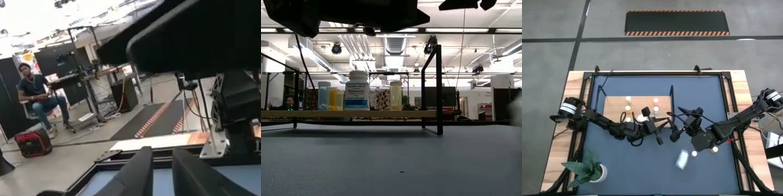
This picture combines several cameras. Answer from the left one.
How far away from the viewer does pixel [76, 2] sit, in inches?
It's 187.6 inches away.
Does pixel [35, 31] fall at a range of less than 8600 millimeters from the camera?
Yes
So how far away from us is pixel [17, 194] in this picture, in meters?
Its depth is about 2.636 meters.
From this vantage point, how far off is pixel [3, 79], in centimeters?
I'd say 444.9 centimeters.
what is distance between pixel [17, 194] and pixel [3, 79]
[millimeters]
Approximately 2487 millimeters.
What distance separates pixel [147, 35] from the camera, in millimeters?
Depth: 76 millimeters.
